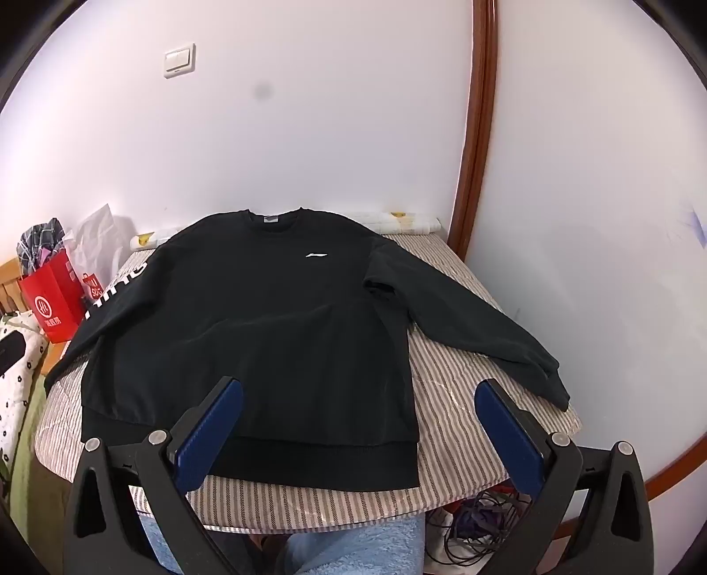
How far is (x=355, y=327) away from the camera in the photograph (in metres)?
0.41

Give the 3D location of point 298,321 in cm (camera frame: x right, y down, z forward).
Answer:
(-8.8, 3.4, 40.3)

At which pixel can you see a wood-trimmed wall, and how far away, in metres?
(477,132), 0.651 metres

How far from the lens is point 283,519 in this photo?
0.20 meters

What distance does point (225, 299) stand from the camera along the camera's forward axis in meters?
0.42

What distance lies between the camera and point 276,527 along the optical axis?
191 mm

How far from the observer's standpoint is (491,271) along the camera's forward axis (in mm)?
732

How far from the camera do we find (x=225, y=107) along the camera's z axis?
546mm

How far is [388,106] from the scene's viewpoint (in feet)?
2.18

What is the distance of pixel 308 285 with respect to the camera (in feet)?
1.55

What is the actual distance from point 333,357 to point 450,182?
78.2cm

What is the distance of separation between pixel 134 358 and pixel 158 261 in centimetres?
25.8

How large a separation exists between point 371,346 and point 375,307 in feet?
0.27

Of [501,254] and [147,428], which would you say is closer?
[147,428]

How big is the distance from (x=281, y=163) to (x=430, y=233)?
1.556ft

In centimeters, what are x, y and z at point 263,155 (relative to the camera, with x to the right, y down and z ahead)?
(-26.5, -40.6, 66.8)

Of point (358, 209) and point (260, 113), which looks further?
point (358, 209)

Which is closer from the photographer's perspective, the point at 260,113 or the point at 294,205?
the point at 260,113
